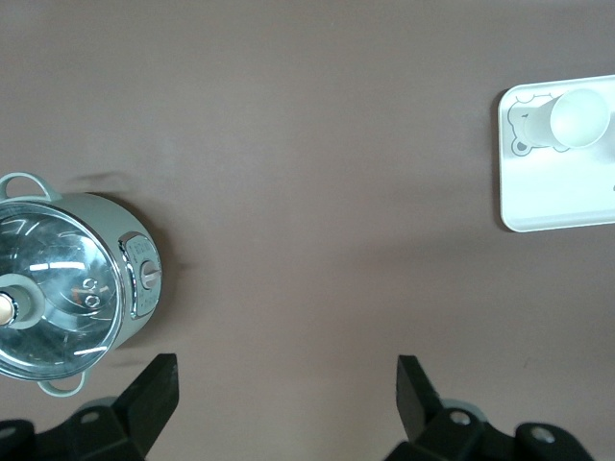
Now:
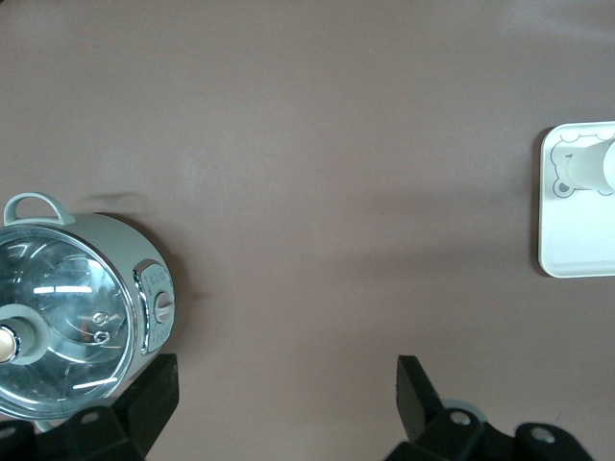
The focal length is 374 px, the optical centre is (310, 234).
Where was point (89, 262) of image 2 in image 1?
[80, 238]
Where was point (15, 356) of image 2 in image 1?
[14, 320]
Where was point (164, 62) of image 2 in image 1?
[138, 46]
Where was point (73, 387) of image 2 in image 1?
[72, 352]
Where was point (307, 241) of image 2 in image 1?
[282, 209]
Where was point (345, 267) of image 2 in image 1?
[320, 232]
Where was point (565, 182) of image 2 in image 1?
[523, 141]
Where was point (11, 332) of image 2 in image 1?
[9, 298]
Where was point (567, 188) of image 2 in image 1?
[525, 147]
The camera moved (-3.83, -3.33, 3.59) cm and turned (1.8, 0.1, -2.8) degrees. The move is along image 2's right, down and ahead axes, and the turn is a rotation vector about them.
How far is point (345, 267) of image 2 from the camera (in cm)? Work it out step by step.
Match in image 1: (320, 232)
Lens distortion: small
Corrected for the turn = (320, 232) rotated by (-1.8, -0.1, 2.8) degrees = (319, 244)
Parallax in x = 319 - 345 = -26 px
Pixels from centre = 319 - 310 = 9 px
Depth = (focal length * move right - pixels from centre * move ahead) / parallax = (374 * (-3.83) - 9 * 3.59) / (-26) = (-1432.42 - 32.31) / (-26) = -1464.73 / (-26) = 56.3 cm
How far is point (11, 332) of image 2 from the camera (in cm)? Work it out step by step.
Match in image 1: (9, 298)
Lens distortion: small
Corrected for the turn = (9, 298) rotated by (-1.8, -0.1, 2.8) degrees = (3, 295)
Parallax in y = 295 - 332 = -37 px
Pixels from centre = 295 - 234 = 61 px
Depth = (focal length * move down - pixels from centre * move ahead) / parallax = (374 * (-3.33) - 61 * 3.59) / (-37) = (-1245.42 - 218.99) / (-37) = -1464.41 / (-37) = 39.6 cm
